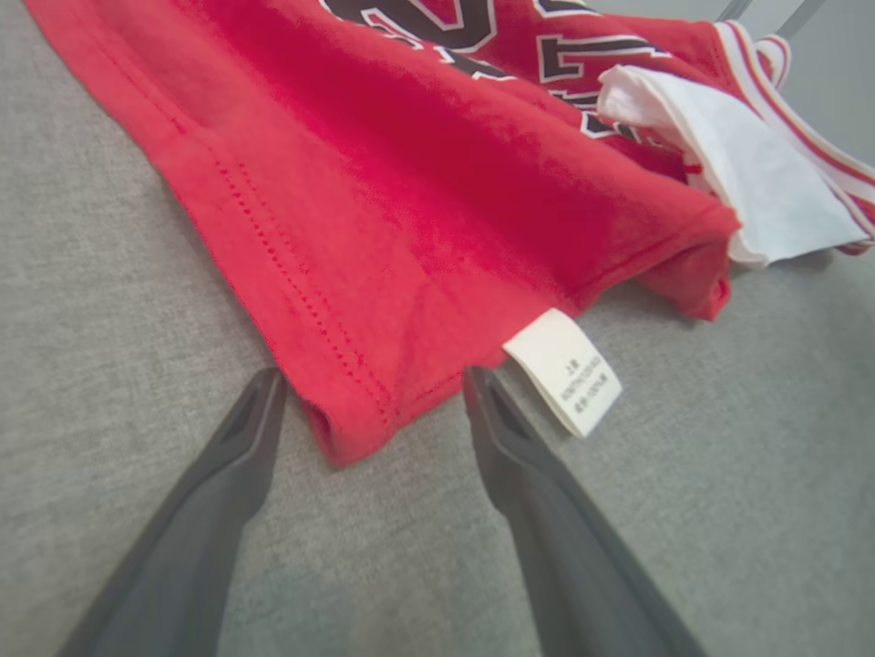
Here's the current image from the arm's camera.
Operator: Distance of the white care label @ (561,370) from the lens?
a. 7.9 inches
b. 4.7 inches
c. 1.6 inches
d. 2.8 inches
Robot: b
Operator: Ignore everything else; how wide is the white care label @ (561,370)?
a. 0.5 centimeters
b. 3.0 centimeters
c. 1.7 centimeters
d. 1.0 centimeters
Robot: b
